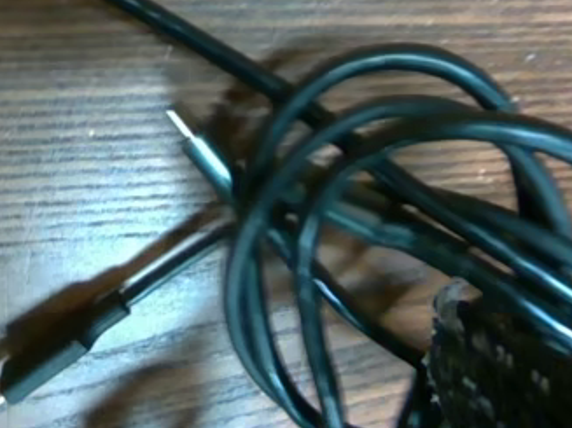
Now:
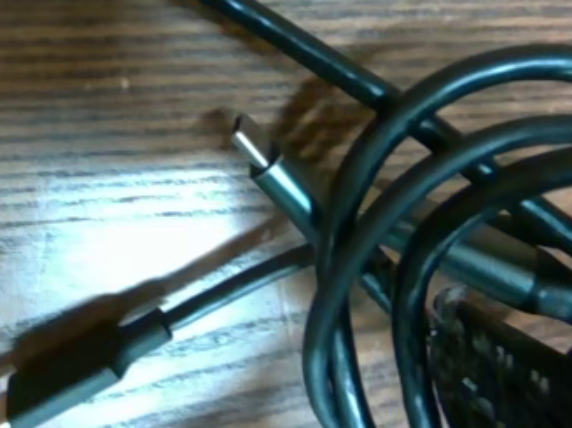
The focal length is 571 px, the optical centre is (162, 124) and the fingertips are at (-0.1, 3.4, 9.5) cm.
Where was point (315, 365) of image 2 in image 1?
[232, 300]
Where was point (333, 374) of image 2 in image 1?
[246, 308]
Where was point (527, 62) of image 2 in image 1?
[387, 55]
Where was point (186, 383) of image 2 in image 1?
[143, 351]
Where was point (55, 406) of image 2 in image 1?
[37, 376]
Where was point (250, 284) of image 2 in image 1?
[188, 260]
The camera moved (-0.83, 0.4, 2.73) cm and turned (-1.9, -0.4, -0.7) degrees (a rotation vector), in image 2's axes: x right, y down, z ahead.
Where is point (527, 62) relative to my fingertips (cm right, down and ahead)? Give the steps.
Same point in image 1: (387, 55)
Lens distortion: small
Corrected for the turn = (387, 55) rotated by (1.9, 0.4, 0.7) degrees = (394, 38)
Disparity in x = 394 - 527 = -133 px
Pixels from centre = 394 - 162 = 232 px
Depth = (focal length * move right - pixels from centre * move ahead) / disparity = (571 * (-0.83) - 232 * 2.73) / (-133) = (-473.93 - 633.36) / (-133) = -1107.29 / (-133) = 8.3 cm
Right of the camera = (x - centre x) * depth / focal length = (527 - 162) * 8.3 / 571 = 5.3 cm
Down from the camera = (y - centre y) * depth / focal length = (62 - 124) * 8.3 / 571 = -0.9 cm
Offset = (right, down, depth) - fingertips = (5.3, -0.9, 8.3) - (-0.1, 3.4, 9.5) = (5.4, -4.3, -1.2) cm
Between the fingers? no
